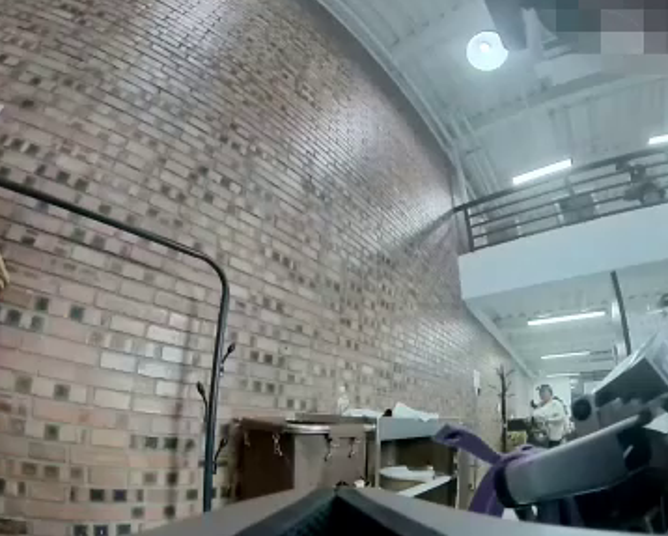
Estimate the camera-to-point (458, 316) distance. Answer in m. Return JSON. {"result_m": 3.30}
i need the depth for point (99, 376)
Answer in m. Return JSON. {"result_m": 0.68}
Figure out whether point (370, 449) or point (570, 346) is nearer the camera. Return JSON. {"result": "point (370, 449)"}
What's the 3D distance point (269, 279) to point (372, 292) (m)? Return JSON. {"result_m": 0.86}
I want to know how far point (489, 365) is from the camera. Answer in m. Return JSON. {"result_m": 4.17}
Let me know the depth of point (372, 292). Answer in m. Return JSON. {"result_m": 1.95}
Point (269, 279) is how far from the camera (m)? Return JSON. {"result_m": 1.32}
